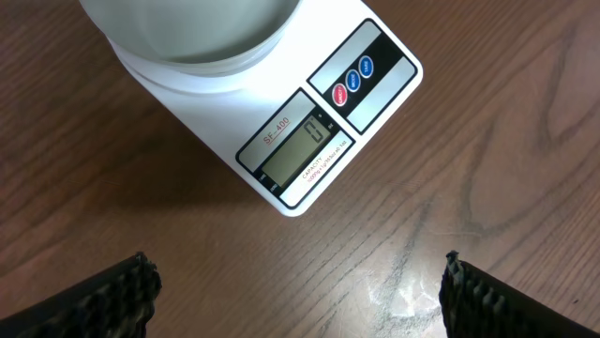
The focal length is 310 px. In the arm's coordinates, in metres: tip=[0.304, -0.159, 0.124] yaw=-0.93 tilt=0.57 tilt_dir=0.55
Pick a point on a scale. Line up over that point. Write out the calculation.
Scale: at (286, 115)
Where the gripper would land: (291, 235)
Offset right in the image ≈ -0.005 m
Offset up in the image ≈ 0.084 m
Image right, in the arm's axes = (cos(yaw), sin(yaw)) = (cos(-0.93), sin(-0.93)) = (0.598, -0.802)
Image up, in the arm's axes = (-sin(yaw), cos(yaw)) = (0.802, 0.598)
Move = offset right × image right + offset up × image up = -0.005 × (0.598, -0.802) + 0.084 × (0.802, 0.598) = (0.064, 0.054) m
Target = tip + move = (0.304, -0.159) + (0.064, 0.054) = (0.368, -0.105) m
Distance to move = √(0.064² + 0.054²) = 0.084 m
Lined up before moving (within 0.02 m)? 0.084 ≥ 0.02, so no
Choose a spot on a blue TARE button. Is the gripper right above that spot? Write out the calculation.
Blue TARE button: at (366, 64)
Where the gripper would land: (291, 235)
Offset right in the image ≈ 0.053 m
Offset up in the image ≈ 0.124 m
Image right, in the arm's axes = (cos(yaw), sin(yaw)) = (cos(-0.93), sin(-0.93)) = (0.598, -0.802)
Image up, in the arm's axes = (-sin(yaw), cos(yaw)) = (0.802, 0.598)
Move = offset right × image right + offset up × image up = 0.053 × (0.598, -0.802) + 0.124 × (0.802, 0.598) = (0.131, 0.032) m
Target = tip + move = (0.304, -0.159) + (0.131, 0.032) = (0.435, -0.127) m
Distance to move = √(0.131² + 0.032²) = 0.135 m
Lined up (within 0.02 m)? 0.135 ≥ 0.02, so no
